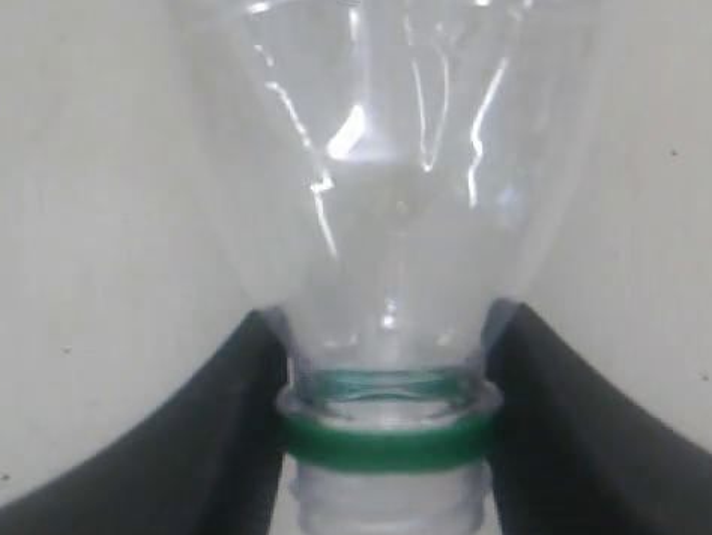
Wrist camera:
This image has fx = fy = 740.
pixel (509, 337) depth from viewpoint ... 10.6 centimeters
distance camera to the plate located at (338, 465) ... can't see any plate
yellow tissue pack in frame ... N
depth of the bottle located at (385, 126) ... 13.2 centimeters
